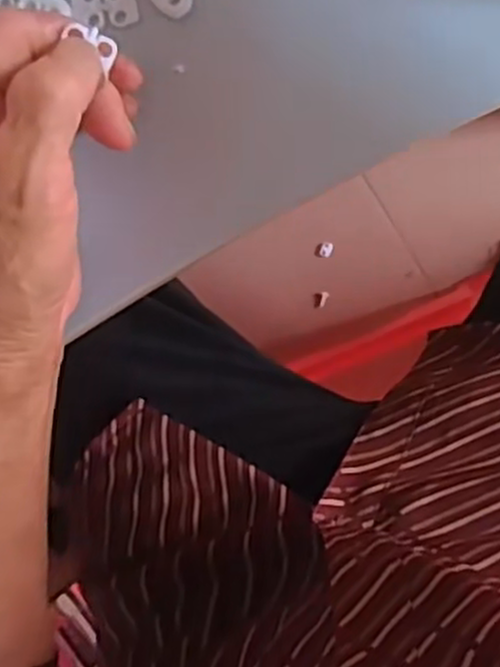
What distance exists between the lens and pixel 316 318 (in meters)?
1.01

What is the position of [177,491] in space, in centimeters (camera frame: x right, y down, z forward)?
(-4.1, 9.3, 48.7)

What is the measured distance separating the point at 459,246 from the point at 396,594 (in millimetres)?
692

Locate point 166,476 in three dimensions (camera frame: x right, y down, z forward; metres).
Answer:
(-0.048, 0.085, 0.494)

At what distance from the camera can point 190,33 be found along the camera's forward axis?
296 mm

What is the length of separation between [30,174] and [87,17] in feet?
0.34

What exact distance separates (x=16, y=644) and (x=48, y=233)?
6.64 inches

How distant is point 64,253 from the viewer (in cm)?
25.3

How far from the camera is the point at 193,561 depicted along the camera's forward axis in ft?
1.49

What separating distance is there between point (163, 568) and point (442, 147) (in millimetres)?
656

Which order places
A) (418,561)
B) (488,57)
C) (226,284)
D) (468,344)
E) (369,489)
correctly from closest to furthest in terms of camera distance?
(488,57), (418,561), (369,489), (468,344), (226,284)

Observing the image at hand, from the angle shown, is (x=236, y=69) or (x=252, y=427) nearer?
(x=236, y=69)

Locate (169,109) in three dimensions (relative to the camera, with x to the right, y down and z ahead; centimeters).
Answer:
(-3.2, -9.0, 30.0)

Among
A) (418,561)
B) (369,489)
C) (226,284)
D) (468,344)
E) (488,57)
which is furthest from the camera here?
(226,284)

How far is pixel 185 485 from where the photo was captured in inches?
19.15

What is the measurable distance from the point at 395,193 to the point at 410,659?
0.74 metres

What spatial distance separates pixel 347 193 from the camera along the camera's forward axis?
98.0 centimetres

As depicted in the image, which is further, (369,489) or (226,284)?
(226,284)

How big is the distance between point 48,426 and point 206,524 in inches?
7.50

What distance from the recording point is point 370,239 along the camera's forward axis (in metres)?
0.98

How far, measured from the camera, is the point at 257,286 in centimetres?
102.6

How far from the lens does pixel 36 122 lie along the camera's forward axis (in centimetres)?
23.6
